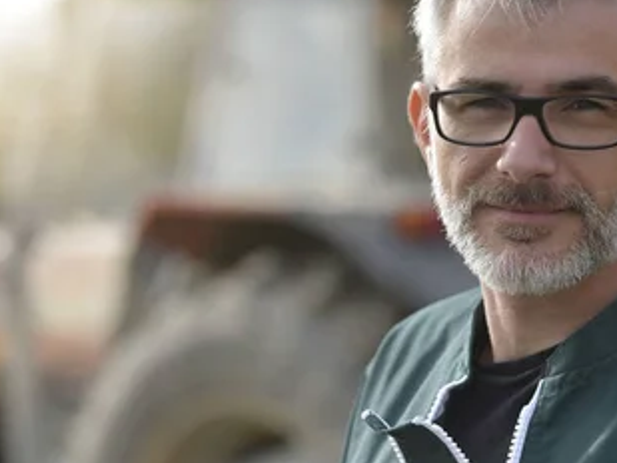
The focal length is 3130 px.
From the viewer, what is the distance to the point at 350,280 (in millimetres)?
7517

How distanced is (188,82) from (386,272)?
76.7 inches

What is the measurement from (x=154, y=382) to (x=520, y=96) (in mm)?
4920

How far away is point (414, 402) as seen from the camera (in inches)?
133

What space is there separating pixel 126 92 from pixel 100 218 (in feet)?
1.54

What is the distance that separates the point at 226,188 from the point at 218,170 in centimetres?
9

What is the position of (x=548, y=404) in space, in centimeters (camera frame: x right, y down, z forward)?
(23, 16, 294)

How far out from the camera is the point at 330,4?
798 cm

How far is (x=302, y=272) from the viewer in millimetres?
7552

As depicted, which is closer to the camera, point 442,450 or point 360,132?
point 442,450

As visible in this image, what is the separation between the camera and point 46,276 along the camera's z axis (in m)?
9.75

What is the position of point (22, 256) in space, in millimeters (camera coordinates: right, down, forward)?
(-905, 79, 9913)

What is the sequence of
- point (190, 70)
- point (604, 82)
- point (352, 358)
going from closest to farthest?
point (604, 82), point (352, 358), point (190, 70)

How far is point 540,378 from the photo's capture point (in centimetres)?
305

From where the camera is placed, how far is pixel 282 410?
739 centimetres

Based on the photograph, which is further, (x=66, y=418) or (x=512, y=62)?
(x=66, y=418)

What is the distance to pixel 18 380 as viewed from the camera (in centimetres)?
1006

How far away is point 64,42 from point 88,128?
0.29m

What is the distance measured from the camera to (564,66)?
2949 millimetres

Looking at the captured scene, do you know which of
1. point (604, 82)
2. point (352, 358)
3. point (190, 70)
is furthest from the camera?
point (190, 70)

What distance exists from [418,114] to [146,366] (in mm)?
4521

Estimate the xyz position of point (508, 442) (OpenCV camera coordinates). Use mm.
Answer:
(196, 206, 3064)

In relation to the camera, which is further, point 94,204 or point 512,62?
point 94,204
